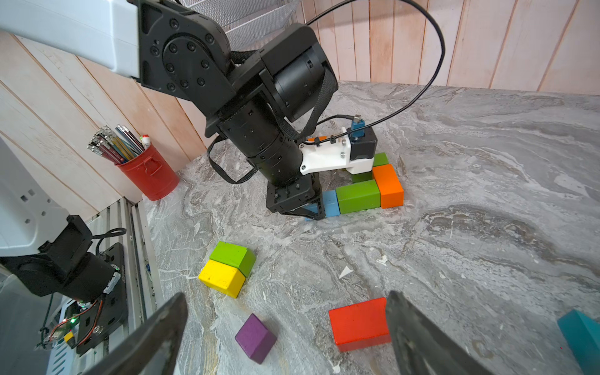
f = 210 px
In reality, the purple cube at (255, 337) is 3.8 centimetres wide.
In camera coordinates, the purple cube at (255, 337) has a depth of 22.1 centimetres.
